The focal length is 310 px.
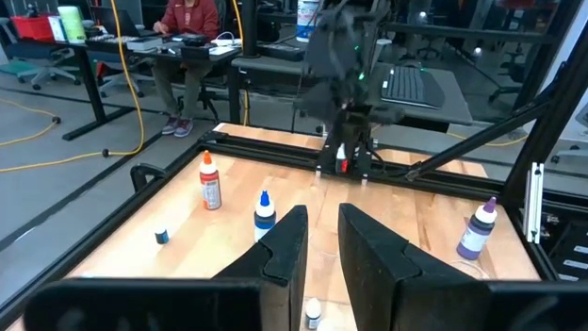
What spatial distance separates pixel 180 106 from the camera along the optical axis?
9.849 ft

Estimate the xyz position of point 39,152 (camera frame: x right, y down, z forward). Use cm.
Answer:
(-202.7, -10.5, 241.7)

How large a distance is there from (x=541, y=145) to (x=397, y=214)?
342 millimetres

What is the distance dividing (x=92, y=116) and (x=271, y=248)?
145.28 inches

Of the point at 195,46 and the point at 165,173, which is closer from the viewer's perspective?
the point at 165,173

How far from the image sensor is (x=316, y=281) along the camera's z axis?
49.3cm

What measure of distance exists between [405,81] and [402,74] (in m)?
0.100

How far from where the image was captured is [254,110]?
3.256m

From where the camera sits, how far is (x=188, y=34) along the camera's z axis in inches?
96.92

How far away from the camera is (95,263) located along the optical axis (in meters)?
0.486

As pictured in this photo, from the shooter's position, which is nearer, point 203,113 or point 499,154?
point 499,154

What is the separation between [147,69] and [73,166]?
176.7cm

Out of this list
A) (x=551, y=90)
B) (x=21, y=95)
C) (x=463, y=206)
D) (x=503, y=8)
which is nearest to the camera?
(x=551, y=90)

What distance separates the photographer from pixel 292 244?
0.074m

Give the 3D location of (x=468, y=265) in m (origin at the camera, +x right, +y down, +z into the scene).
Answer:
(0.322, 0.184, 0.554)

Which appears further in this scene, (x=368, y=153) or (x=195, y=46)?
(x=195, y=46)

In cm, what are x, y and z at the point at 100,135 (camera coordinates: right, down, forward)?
(-176.1, -27.4, 276.8)

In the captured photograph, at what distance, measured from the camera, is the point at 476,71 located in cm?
353.4

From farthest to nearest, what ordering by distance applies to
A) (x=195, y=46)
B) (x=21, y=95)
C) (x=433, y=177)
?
(x=21, y=95)
(x=195, y=46)
(x=433, y=177)

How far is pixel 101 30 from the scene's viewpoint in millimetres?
2353

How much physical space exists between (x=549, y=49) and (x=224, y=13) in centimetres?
296.0

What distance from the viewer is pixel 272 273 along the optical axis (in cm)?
6.1

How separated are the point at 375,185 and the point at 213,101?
2.903 metres
